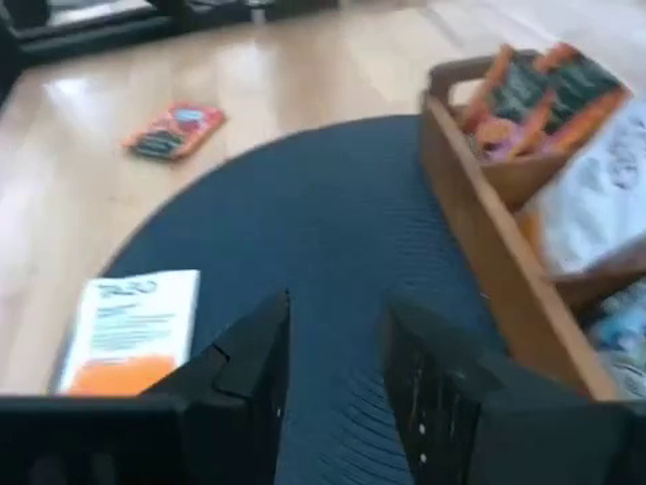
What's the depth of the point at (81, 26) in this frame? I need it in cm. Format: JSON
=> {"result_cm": 52.9}
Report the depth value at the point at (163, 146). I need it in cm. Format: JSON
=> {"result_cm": 35.6}
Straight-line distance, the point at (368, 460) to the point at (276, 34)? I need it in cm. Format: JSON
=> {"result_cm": 46.2}
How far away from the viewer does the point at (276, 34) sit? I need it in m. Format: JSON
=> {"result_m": 0.499}
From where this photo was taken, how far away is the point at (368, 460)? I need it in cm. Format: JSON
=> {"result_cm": 18.5}
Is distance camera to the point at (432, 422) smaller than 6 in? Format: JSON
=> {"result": true}
